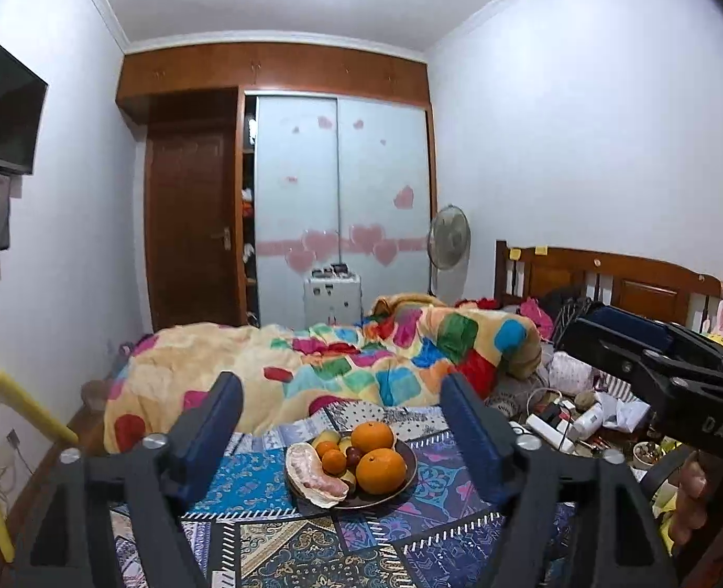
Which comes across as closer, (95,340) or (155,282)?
(95,340)

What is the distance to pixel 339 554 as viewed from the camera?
27.4 centimetres

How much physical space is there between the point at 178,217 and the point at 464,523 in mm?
2853

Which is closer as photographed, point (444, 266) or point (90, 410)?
point (90, 410)

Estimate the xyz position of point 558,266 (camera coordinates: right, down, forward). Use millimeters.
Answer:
(997, -137, 1408)

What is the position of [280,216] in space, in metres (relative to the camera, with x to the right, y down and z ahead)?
(-0.567, -0.544, 2.166)

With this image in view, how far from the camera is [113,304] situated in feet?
5.929

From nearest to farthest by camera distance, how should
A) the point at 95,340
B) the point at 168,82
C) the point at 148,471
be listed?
the point at 148,471, the point at 95,340, the point at 168,82

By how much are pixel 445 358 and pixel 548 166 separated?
4.022 ft

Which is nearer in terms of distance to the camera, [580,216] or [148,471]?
[148,471]

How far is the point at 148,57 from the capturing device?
153.1 cm

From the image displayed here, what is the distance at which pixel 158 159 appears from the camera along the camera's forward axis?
2.247 m

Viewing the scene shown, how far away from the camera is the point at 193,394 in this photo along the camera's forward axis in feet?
2.221

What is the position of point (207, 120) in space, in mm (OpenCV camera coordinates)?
(-1348, -1547, 2323)

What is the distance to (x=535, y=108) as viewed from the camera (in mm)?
1373

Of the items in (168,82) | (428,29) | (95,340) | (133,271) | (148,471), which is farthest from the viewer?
(133,271)

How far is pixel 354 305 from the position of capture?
200.6 centimetres

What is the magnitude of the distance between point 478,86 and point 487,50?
28.4 cm

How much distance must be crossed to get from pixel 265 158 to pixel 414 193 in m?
1.159

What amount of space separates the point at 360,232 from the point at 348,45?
5.102ft

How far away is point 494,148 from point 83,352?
275.9 centimetres

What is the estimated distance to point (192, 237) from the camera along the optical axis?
8.095 feet

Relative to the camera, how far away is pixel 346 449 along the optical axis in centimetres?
43.9
